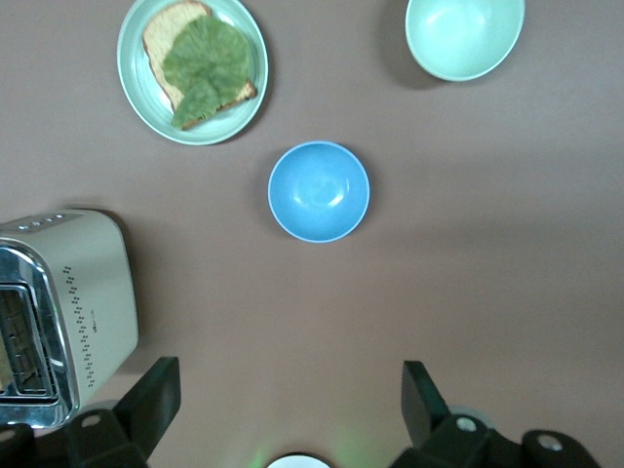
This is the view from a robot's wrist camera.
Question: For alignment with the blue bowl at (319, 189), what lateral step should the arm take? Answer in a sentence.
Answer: With respect to the gripper tips, the lateral displacement of the blue bowl at (319, 189) is 1.6 centimeters right.

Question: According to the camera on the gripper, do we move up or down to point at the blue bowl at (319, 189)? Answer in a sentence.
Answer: From the wrist cam's viewpoint, getting the tool on the blue bowl at (319, 189) means going up.

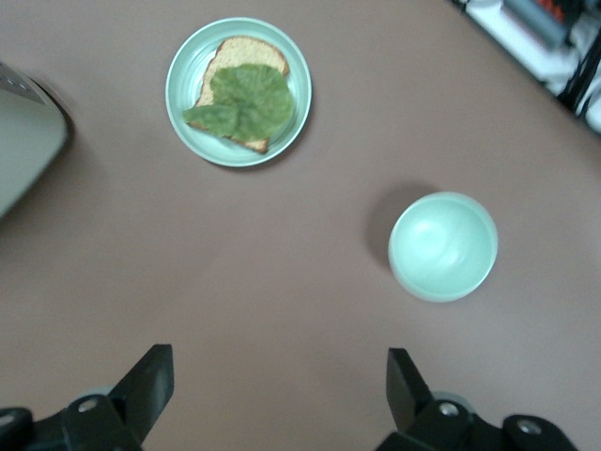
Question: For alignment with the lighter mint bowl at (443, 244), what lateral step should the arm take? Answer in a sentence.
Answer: With respect to the gripper tips, the lateral displacement of the lighter mint bowl at (443, 244) is 20.5 centimeters right.

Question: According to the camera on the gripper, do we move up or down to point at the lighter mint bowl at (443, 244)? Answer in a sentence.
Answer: From the wrist cam's viewpoint, getting the tool on the lighter mint bowl at (443, 244) means going up.

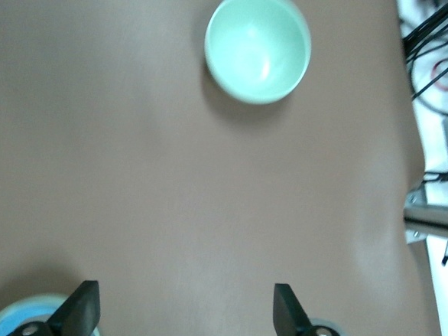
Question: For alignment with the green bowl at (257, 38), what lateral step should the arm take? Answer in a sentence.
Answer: With respect to the gripper tips, the lateral displacement of the green bowl is 8.0 centimeters right.

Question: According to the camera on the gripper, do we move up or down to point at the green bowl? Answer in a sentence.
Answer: From the wrist cam's viewpoint, getting the tool on the green bowl means going up.

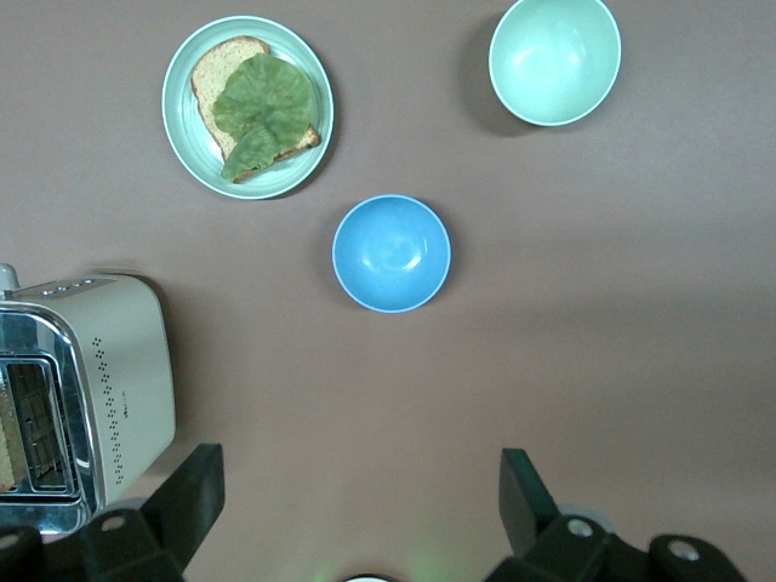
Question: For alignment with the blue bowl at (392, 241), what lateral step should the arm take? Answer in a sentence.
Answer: With respect to the gripper tips, the lateral displacement of the blue bowl at (392, 241) is 1.0 centimeters right.

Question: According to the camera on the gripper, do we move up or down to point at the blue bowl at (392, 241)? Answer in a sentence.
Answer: From the wrist cam's viewpoint, getting the tool on the blue bowl at (392, 241) means going up.

